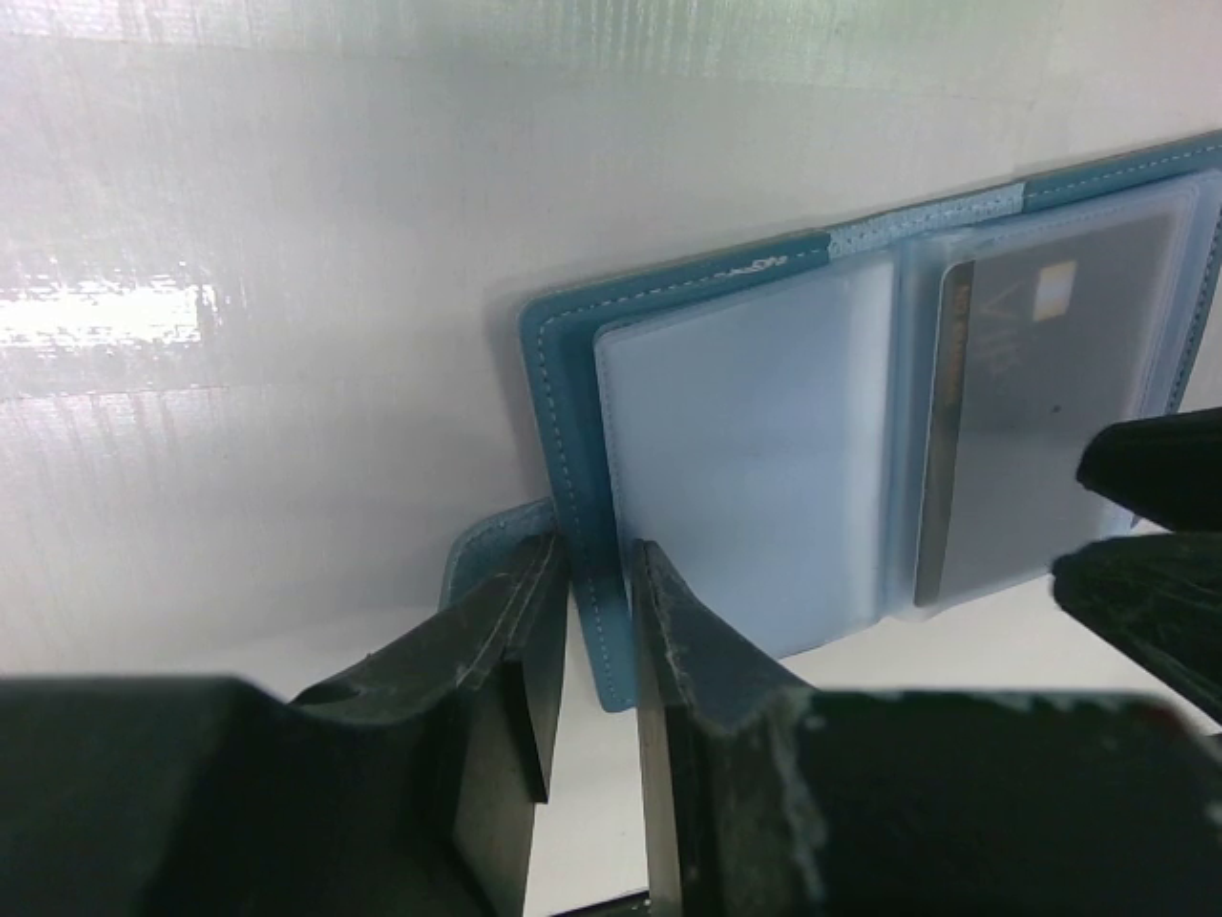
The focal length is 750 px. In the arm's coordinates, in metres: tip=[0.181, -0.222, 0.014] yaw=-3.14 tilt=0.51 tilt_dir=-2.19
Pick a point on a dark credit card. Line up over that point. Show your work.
Dark credit card: at (1041, 411)
Spot straight below the gripper: (596, 546)
Offset right in the picture ≈ 0.101 m
Offset up in the picture ≈ 0.019 m
Picture right, in the arm's axes = (cos(yaw), sin(yaw)) = (cos(-3.14), sin(-3.14)) = (-1.000, -0.002)
Picture up, in the arm's axes = (-sin(yaw), cos(yaw)) = (0.002, -1.000)
Move = offset right × picture right + offset up × picture up = 0.101 × (-1.000, -0.002) + 0.019 × (0.002, -1.000) = (-0.101, -0.019) m
Target = tip + move = (0.181, -0.222) + (-0.101, -0.019) = (0.080, -0.241) m
Distance to move = √((-0.101)² + (-0.019)²) = 0.103 m
Lined up before the move (within 0.02 m)? 0.103 ≥ 0.02, so no
